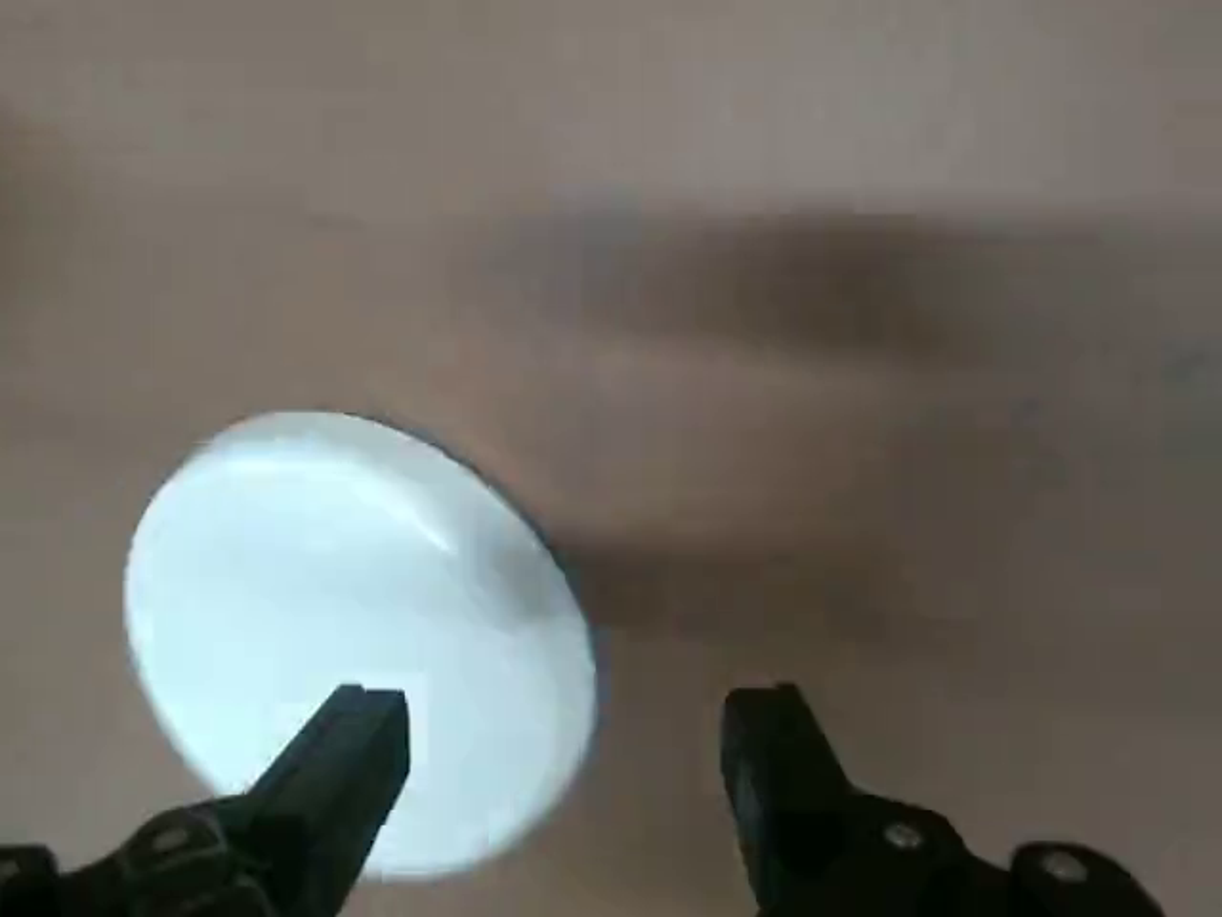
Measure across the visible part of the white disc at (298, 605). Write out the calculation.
Actual span ≈ 17.3 cm
Endpoints: (139, 523), (585, 754)
Span in the image = √((585 - 139)² + (754 - 523)²) = 502 px
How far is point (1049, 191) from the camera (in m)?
0.173
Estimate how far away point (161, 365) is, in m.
0.258
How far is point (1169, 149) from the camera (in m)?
0.165
